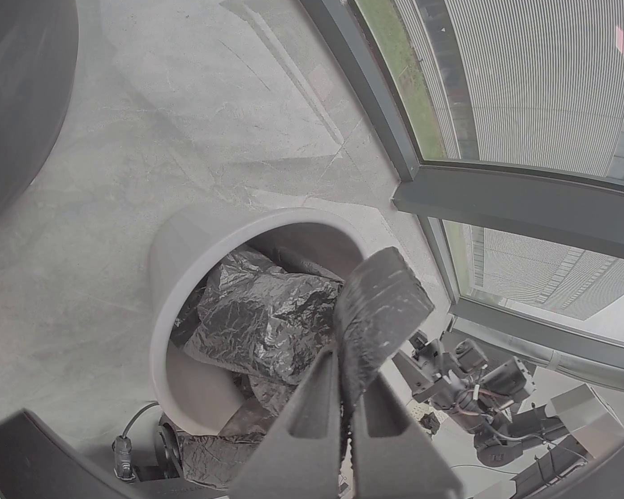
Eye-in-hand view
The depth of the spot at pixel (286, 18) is 309 mm.
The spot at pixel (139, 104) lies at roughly 239 mm from the camera.
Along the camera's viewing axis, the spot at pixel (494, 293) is 1292 mm out.
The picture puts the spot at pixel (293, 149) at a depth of 418 mm.
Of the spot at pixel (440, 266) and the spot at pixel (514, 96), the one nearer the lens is the spot at pixel (514, 96).
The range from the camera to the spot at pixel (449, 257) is 1123 mm.
